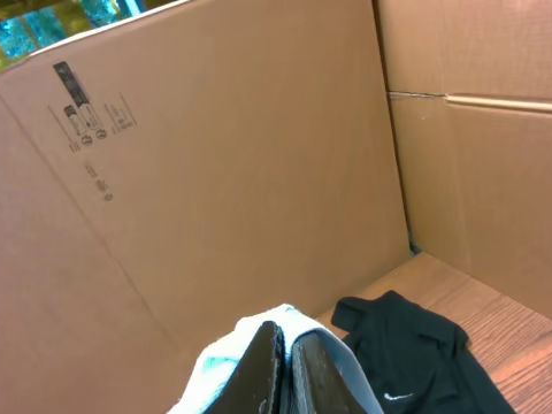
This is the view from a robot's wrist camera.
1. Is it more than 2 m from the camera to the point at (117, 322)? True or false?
False
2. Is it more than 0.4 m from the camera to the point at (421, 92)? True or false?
True
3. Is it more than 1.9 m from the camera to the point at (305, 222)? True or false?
False
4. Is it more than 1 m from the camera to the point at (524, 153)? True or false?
False
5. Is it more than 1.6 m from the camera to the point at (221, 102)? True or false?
False
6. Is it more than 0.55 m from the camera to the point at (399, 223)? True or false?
True
